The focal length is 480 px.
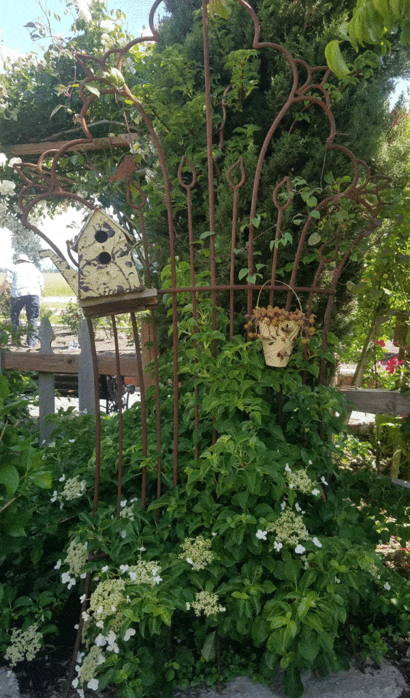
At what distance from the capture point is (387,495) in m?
2.52

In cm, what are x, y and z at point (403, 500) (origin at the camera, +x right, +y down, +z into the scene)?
(103, 79, 250)

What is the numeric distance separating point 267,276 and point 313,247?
31 cm

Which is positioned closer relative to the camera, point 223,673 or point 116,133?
point 223,673

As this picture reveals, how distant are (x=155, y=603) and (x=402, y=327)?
2.65 metres

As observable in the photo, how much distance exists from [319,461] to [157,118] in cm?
228

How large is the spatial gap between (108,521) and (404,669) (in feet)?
4.67

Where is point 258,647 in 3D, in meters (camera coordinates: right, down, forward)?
(0.23, 1.28, 2.07)

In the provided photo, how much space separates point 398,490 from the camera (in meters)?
2.55

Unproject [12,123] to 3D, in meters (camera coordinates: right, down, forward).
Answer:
(-1.82, -2.12, 4.55)

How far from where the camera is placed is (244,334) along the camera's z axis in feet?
9.15

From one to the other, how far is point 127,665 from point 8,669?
657 mm

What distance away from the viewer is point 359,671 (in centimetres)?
204

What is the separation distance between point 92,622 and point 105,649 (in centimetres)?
13

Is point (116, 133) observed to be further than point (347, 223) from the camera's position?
Yes

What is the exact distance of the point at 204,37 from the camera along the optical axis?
1.90 metres

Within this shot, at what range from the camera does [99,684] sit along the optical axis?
174 cm

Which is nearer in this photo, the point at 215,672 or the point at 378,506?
the point at 215,672

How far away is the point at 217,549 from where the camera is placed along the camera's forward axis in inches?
74.9

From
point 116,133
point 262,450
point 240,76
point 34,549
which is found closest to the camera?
point 262,450

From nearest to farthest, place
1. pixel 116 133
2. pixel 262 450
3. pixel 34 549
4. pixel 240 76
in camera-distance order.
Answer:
pixel 262 450, pixel 34 549, pixel 240 76, pixel 116 133

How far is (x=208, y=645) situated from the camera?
74.5 inches

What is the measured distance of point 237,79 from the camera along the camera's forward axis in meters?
2.64
